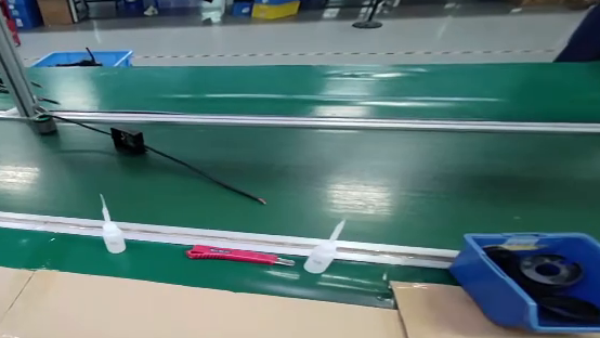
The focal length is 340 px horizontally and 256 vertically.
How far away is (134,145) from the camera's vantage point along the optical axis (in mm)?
639

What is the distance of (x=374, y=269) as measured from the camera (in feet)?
1.501

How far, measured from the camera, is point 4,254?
0.346m

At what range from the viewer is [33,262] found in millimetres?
345

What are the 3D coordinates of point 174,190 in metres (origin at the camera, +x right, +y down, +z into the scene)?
(-0.221, 0.037, 0.648)

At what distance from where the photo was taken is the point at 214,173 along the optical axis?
63.3cm

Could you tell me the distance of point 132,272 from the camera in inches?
14.26

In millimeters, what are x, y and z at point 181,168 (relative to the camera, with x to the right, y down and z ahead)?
(-205, -15, 647)

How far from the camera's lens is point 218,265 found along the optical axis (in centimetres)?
40.1

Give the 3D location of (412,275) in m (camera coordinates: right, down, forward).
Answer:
(0.131, 0.166, 0.459)

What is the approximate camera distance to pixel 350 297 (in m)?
0.406

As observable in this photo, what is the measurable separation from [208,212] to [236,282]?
28.1 cm

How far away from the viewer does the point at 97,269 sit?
0.357 m
